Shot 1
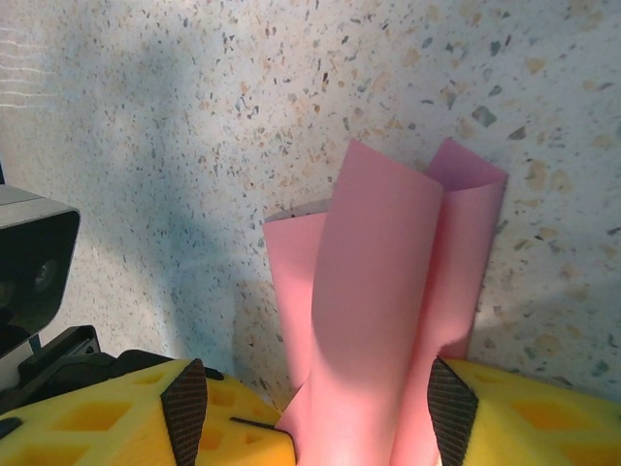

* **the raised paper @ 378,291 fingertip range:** 2.8 cm
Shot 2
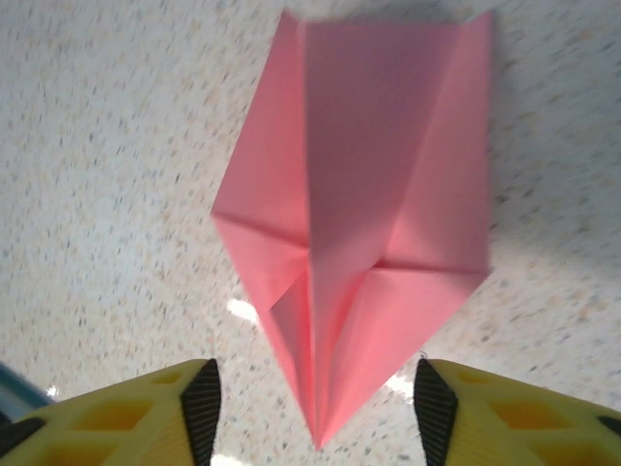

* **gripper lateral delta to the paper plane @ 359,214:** 1.8 cm to the right
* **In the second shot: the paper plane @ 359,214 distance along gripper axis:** 7.9 cm
